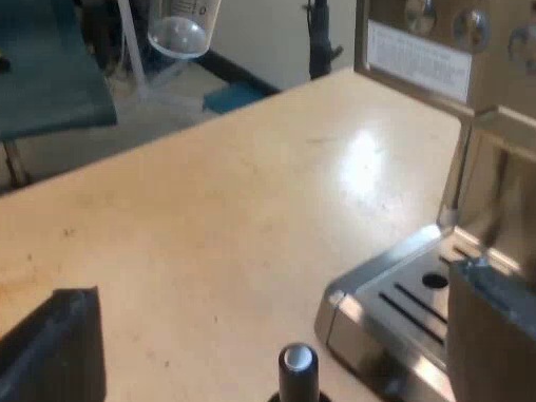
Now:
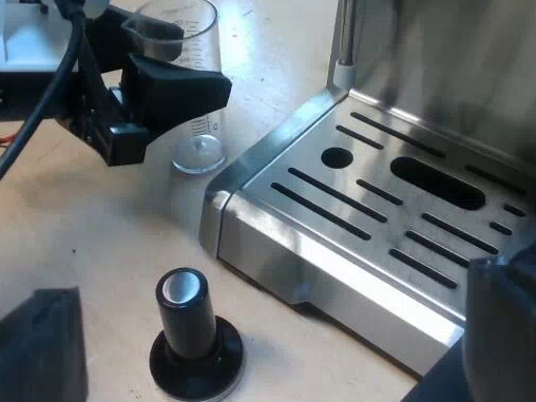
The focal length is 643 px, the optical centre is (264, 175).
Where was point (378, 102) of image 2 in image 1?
[477, 244]
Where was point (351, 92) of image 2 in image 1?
[455, 230]
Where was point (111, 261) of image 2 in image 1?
[242, 332]
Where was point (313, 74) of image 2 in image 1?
[428, 208]
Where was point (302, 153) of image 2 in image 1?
[407, 273]
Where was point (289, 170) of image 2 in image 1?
[395, 285]
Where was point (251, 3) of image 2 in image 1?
[384, 142]
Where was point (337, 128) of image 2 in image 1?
[439, 257]
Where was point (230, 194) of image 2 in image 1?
[344, 295]
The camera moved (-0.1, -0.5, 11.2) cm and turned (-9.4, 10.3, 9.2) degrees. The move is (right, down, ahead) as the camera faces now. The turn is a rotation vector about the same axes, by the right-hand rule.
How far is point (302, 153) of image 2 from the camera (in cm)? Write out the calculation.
In image 1: (407, 273)
Lens distortion: small
Without the rotation = (407, 273) rotated by (9.4, -10.3, -9.2) degrees = (294, 152)
Shift in x = 294 - 302 = -8 px, too small to triangulate
Estimated depth ≈ 38.2 cm
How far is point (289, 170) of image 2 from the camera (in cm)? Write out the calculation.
In image 1: (395, 285)
Lens distortion: small
Without the rotation = (395, 285) rotated by (9.4, -10.3, -9.2) degrees = (284, 165)
Shift in x = 284 - 289 = -5 px, too small to triangulate
Estimated depth ≈ 37.6 cm
